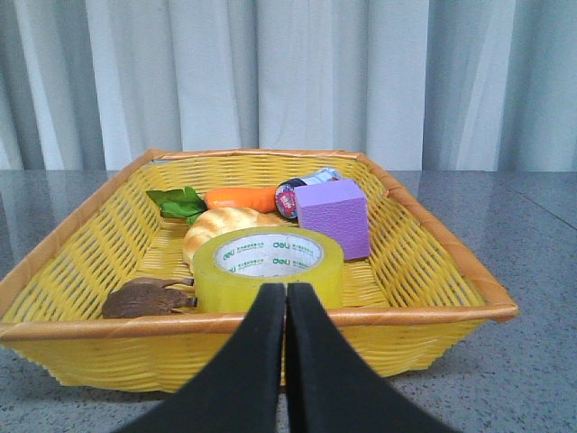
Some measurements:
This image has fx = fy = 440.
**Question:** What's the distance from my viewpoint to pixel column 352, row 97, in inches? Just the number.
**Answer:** 28.4

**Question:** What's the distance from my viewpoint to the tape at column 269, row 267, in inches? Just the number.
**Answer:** 14.5

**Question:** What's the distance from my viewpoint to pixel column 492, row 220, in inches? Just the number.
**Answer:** 21.2

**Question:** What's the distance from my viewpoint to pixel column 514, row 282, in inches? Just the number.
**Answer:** 15.7

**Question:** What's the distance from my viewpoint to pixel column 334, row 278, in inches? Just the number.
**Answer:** 11.6

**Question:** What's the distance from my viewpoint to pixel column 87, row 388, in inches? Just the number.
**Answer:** 10.8

